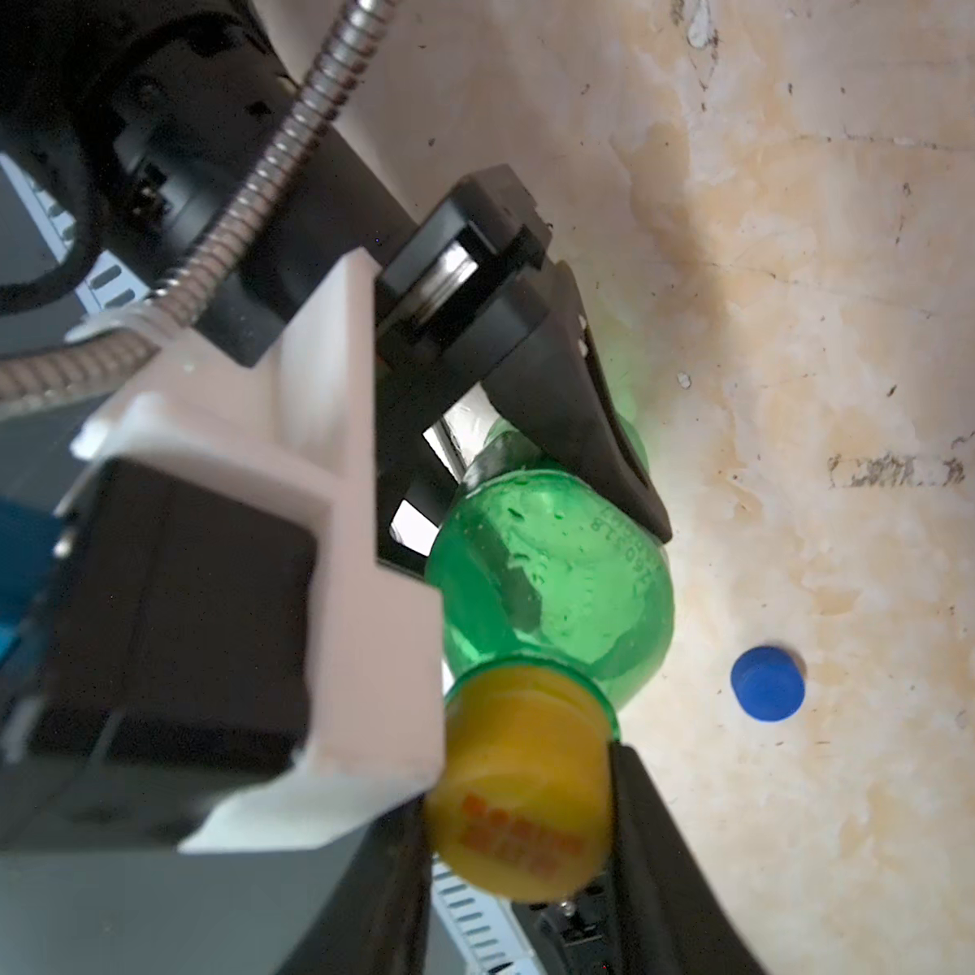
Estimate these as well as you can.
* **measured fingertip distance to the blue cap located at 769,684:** 8.3 inches.
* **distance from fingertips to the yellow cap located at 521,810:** 0.7 inches.
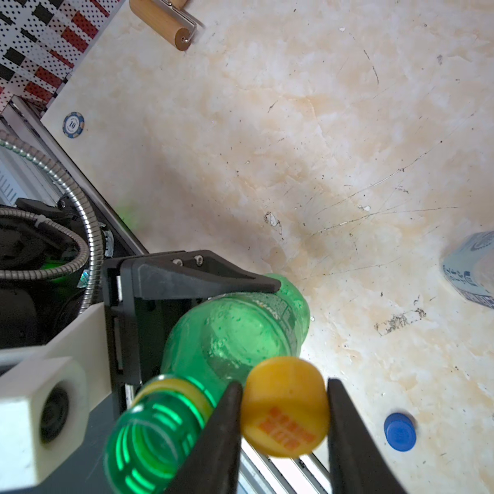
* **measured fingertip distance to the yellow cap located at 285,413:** 0.6 inches.
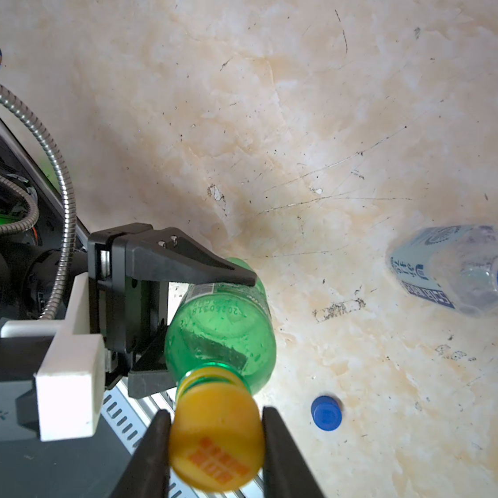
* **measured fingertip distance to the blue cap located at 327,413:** 11.4 inches.
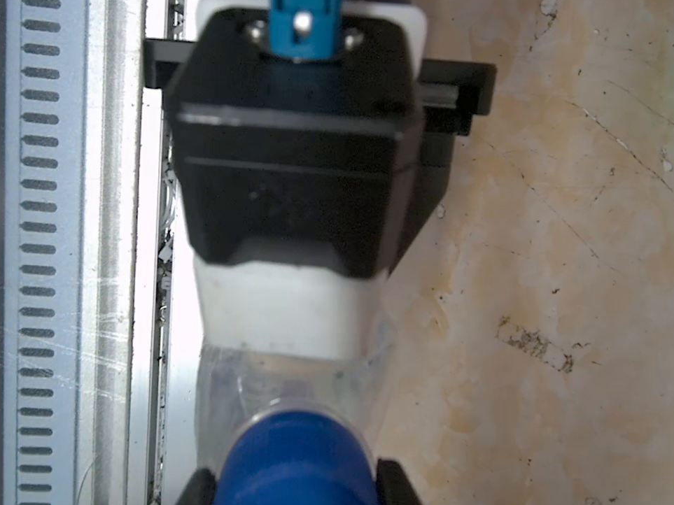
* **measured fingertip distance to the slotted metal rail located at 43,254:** 8.6 inches.
